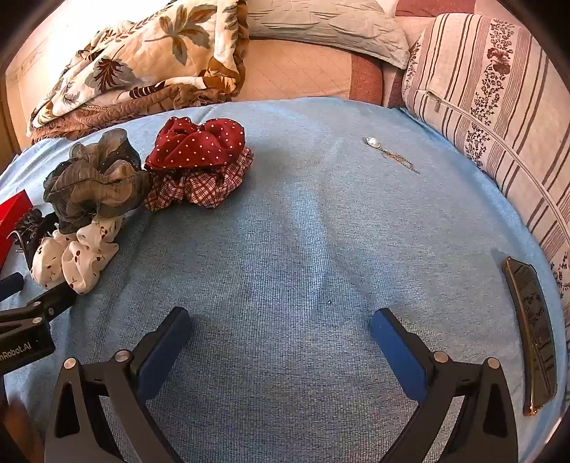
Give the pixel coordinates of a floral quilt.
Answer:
(142, 64)

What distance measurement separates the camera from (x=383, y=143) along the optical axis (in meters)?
0.261

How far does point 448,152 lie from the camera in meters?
0.280

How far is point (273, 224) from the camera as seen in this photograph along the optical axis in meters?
0.159

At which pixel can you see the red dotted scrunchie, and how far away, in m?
[196,142], 0.135 m

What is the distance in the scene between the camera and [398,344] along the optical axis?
0.077 metres

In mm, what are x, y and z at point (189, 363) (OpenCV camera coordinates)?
(-49, 62, 98)

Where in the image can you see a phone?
[530,331]

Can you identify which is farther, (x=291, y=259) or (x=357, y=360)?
(x=291, y=259)

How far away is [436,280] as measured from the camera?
0.426ft

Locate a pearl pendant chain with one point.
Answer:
(385,151)

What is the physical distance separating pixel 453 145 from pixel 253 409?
472mm

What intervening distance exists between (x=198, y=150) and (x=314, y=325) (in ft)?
0.450

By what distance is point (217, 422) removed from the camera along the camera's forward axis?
79 mm

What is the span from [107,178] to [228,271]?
10.4 centimetres

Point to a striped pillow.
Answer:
(499,99)

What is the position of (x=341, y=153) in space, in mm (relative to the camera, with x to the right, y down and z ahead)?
(69, -108, 229)

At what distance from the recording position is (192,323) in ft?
0.368

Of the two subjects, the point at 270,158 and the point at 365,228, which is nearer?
the point at 365,228

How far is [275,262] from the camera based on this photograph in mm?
139

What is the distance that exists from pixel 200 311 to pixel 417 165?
29.0 cm

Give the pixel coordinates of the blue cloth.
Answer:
(303, 232)

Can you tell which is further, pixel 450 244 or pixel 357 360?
pixel 450 244
